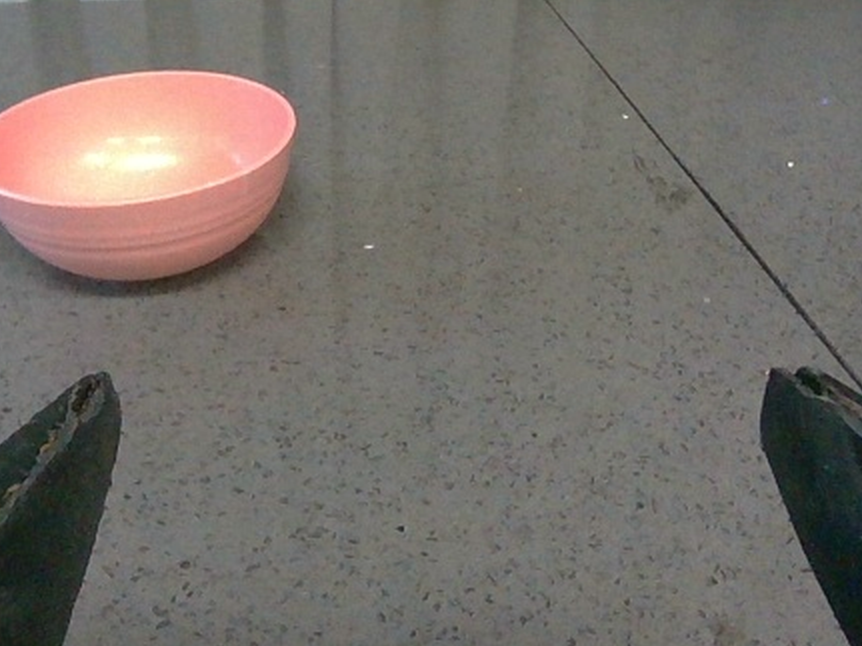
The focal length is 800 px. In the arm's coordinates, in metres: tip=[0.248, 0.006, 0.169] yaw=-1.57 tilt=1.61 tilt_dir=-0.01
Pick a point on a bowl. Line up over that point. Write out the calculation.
Bowl: at (135, 173)
Spot straight below the gripper: below the picture
Offset right in the picture ≈ -0.120 m
Offset up in the picture ≈ 0.285 m
Picture right, in the arm's axes = (cos(yaw), sin(yaw)) = (cos(-1.57), sin(-1.57)) = (0.001, -1.000)
Picture up, in the arm's axes = (-sin(yaw), cos(yaw)) = (1.000, 0.001)
Move = offset right × picture right + offset up × picture up = -0.120 × (0.001, -1.000) + 0.285 × (1.000, 0.001) = (0.285, 0.120) m
Target = tip + move = (0.248, 0.006) + (0.285, 0.120) = (0.533, 0.126) m
Length of the move = √(0.285² + 0.120²) = 0.309 m
Lined up before the move (within 0.02 m)? 0.309 ≥ 0.02, so no
